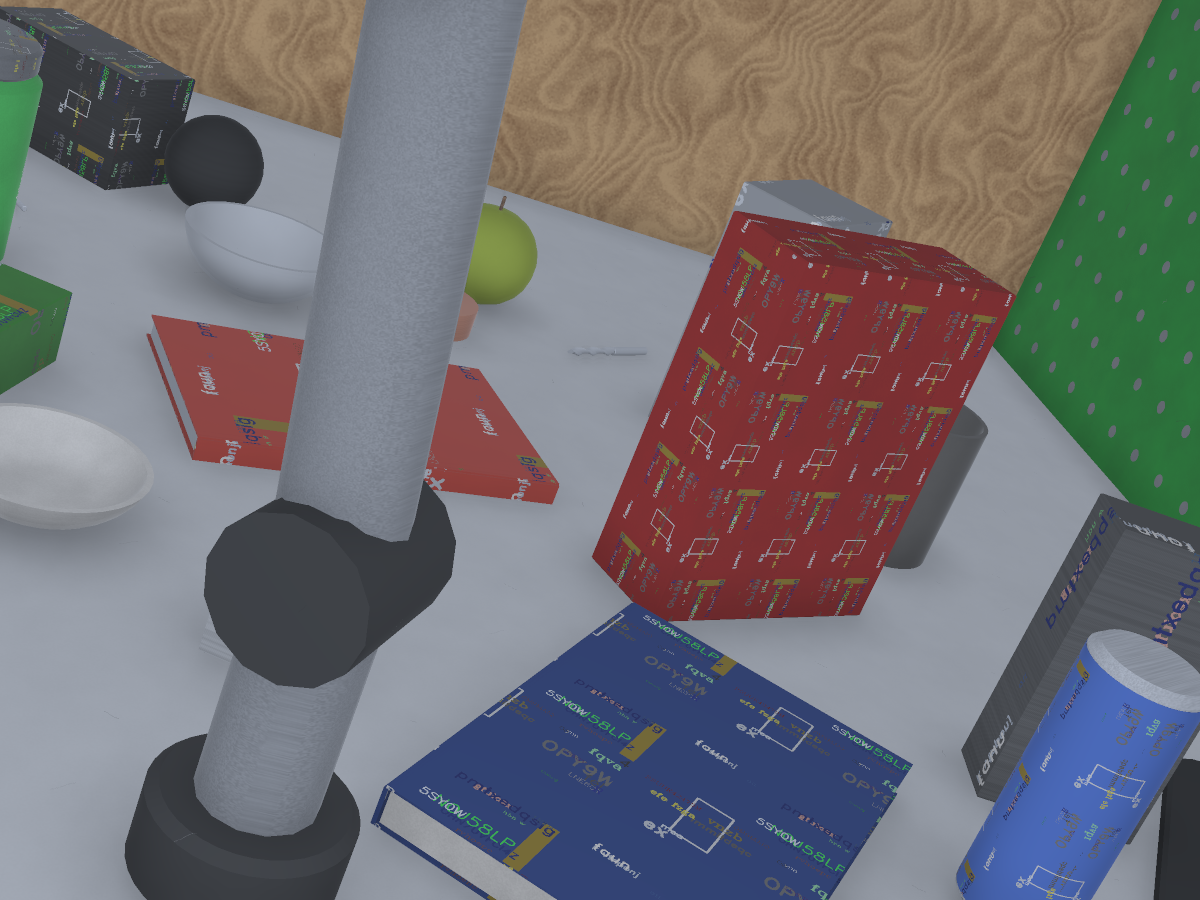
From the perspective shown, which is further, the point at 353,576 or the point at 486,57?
the point at 353,576

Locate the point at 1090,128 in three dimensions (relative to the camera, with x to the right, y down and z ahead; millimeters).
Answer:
(448, -294, 1491)

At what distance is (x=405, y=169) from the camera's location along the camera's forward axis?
44.6 centimetres

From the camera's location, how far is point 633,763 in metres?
0.675

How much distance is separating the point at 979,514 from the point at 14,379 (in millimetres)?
654

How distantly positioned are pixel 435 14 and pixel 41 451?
1.313 feet

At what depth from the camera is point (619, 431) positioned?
3.420ft

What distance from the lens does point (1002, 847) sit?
684 mm

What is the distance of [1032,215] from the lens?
1522 millimetres

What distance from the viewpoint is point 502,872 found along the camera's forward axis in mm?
592

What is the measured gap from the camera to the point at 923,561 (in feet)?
3.382

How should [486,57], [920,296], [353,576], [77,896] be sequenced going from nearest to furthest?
[486,57] < [353,576] < [77,896] < [920,296]

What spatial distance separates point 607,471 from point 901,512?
0.601 ft

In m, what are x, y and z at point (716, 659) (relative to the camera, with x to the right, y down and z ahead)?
(0.056, 0.100, 0.780)

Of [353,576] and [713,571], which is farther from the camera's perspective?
[713,571]

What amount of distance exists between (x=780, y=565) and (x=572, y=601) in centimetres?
11.8

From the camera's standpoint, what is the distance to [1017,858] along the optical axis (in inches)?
26.69
